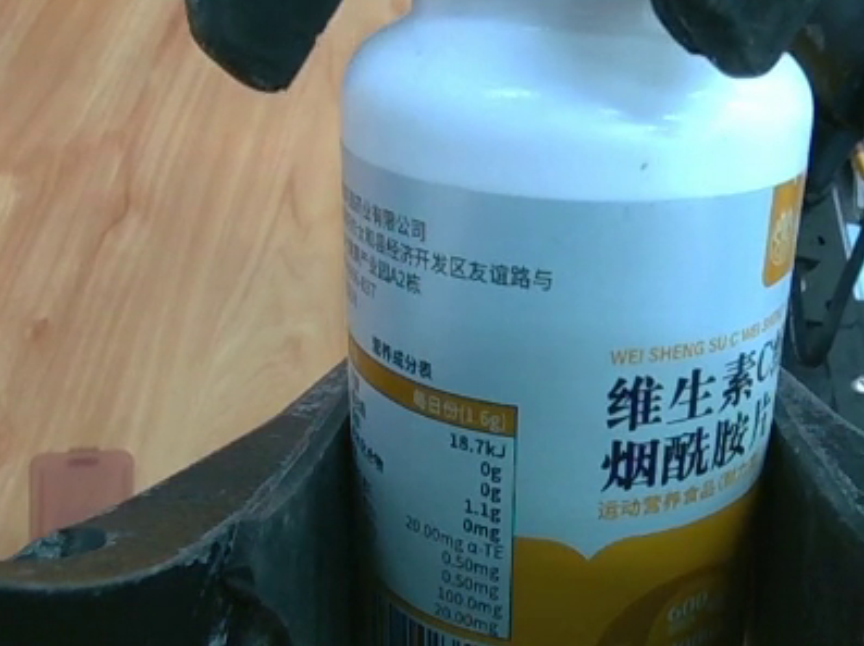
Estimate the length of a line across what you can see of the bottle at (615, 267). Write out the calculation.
Real size ≈ 4.7 cm
Endpoints: (347, 267), (791, 267)
Apparent size = 791 - 347 = 444 px
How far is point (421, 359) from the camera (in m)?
0.094
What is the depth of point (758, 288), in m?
0.096
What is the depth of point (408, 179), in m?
0.090
